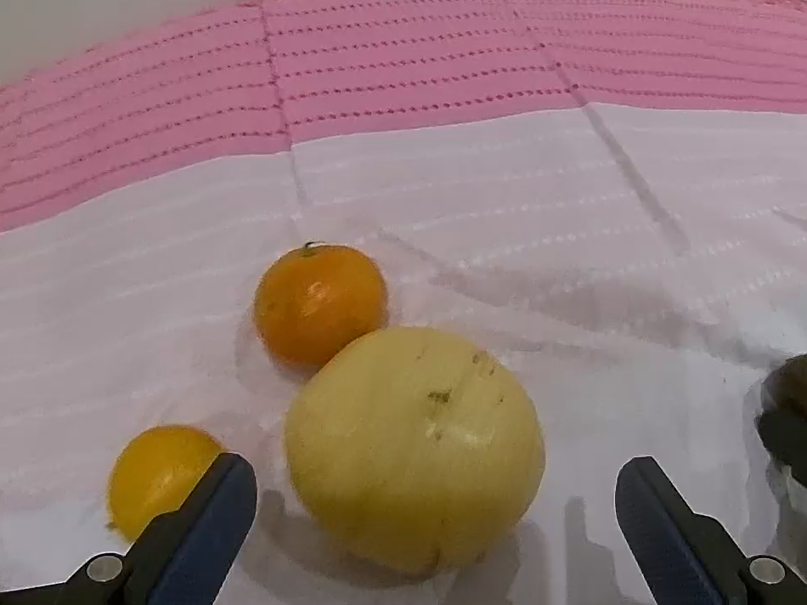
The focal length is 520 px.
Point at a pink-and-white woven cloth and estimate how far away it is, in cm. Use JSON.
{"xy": [603, 183], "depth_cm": 20.9}
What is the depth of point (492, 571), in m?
0.14
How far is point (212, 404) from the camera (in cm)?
15.4
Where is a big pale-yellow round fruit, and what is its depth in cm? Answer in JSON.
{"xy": [414, 449], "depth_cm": 10.7}
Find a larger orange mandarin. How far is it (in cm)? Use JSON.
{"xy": [320, 302], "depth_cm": 13.8}
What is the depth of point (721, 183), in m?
0.22
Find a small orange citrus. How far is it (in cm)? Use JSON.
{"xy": [160, 474], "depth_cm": 11.3}
